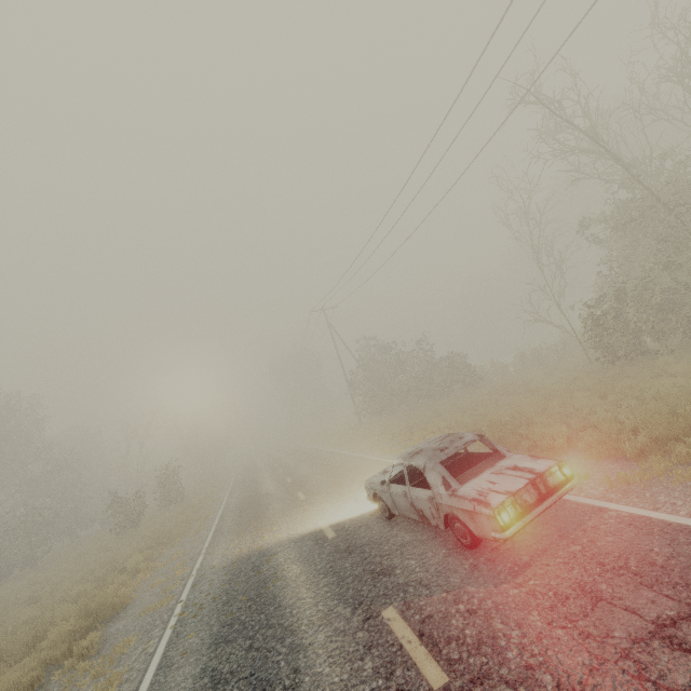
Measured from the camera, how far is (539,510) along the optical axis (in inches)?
185

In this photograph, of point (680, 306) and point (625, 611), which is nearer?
point (625, 611)

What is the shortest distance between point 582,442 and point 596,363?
10.2m

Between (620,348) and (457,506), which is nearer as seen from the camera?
(457,506)

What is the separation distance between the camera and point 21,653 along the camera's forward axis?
28.6 ft

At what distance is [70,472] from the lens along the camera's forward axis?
28969mm

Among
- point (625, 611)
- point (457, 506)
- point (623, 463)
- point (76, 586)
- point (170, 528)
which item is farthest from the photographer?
point (170, 528)

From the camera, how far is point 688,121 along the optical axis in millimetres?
28250

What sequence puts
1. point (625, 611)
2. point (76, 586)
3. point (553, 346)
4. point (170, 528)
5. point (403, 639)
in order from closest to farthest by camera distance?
1. point (625, 611)
2. point (403, 639)
3. point (76, 586)
4. point (170, 528)
5. point (553, 346)

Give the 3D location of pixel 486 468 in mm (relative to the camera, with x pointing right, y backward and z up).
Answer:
(2350, -5762, -2044)

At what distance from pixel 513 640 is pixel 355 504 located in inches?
257

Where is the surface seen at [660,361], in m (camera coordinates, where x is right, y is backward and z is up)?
(10.58, -11.61, -0.53)

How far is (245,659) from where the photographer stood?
4895 mm

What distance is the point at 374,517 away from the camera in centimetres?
816

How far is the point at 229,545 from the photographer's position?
10.7 metres

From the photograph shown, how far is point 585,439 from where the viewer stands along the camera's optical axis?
26.1 ft

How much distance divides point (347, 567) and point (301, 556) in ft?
5.73

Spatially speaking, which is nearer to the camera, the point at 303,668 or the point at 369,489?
the point at 303,668

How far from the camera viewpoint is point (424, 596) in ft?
15.2

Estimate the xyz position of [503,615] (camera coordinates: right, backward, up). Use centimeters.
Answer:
(174, -381, -298)

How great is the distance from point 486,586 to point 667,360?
11577 mm

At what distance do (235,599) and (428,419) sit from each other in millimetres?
15149
